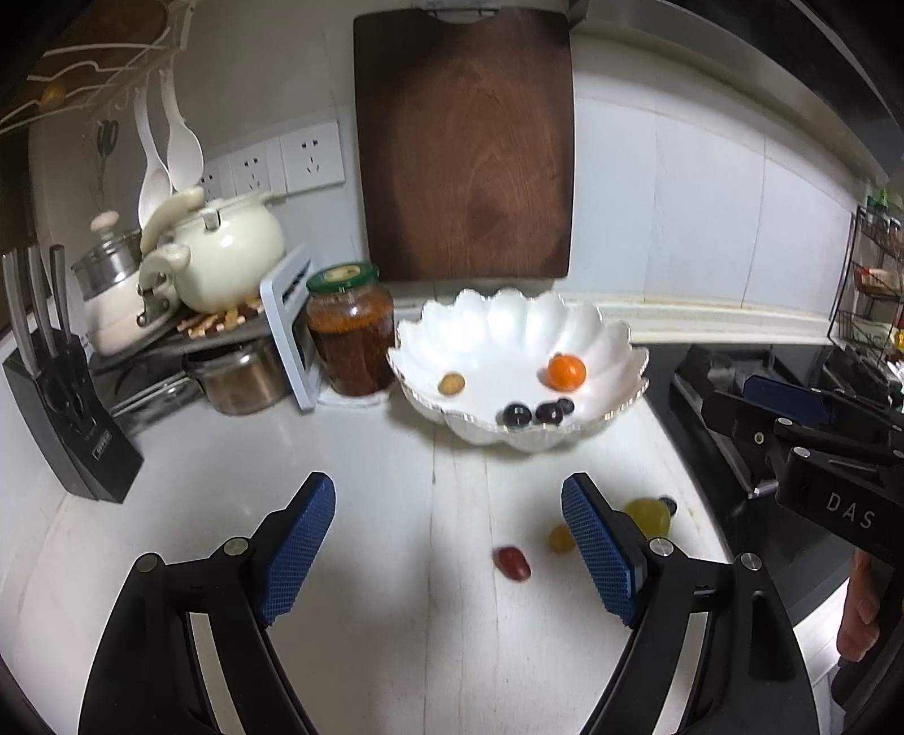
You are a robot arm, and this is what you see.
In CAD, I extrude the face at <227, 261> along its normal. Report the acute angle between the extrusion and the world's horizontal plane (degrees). 4°.
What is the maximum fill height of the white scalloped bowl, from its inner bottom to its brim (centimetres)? 6.1 cm.
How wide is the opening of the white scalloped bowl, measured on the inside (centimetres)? 27.0 cm.
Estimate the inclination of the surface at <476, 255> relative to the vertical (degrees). 2°.
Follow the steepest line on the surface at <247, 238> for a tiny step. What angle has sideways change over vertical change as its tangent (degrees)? 10°.
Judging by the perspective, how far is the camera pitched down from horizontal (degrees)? 34°.
